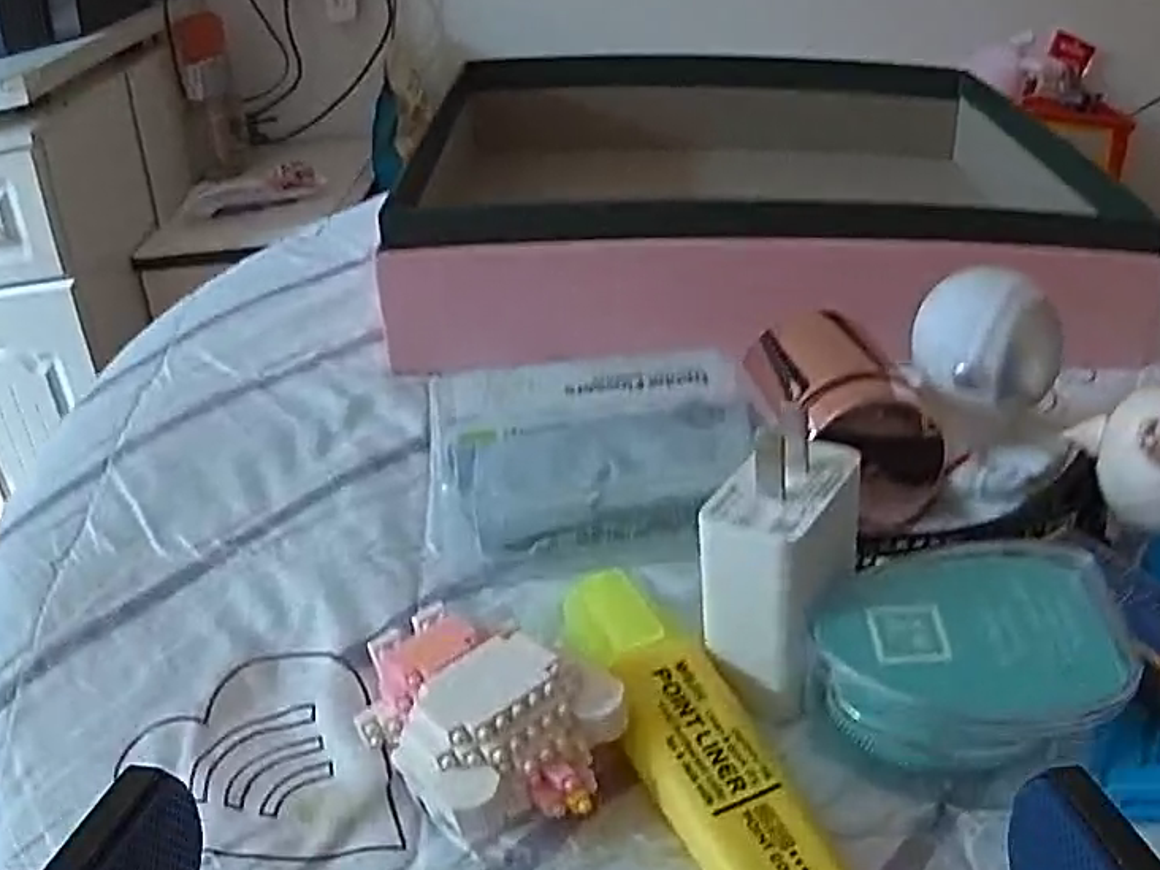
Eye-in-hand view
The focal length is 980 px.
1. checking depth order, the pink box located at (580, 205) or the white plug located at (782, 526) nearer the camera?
white plug
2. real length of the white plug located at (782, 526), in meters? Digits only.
0.062
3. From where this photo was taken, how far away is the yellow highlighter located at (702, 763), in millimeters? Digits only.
185
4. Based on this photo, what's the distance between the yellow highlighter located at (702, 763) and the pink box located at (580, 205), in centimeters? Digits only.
19.0
